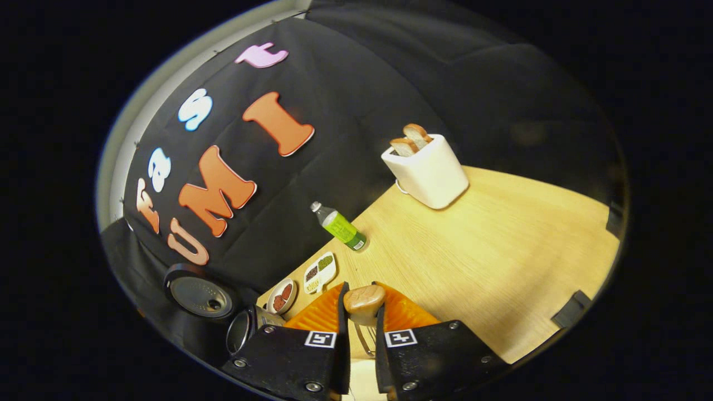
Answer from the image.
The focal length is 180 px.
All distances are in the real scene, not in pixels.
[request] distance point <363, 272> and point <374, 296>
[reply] Approx. 36.4 cm
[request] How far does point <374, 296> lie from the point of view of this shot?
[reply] Approx. 10.3 cm
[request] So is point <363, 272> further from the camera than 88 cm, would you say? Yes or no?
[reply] No
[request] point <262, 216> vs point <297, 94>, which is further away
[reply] Point <262, 216>
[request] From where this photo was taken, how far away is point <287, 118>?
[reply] Approx. 57.7 cm
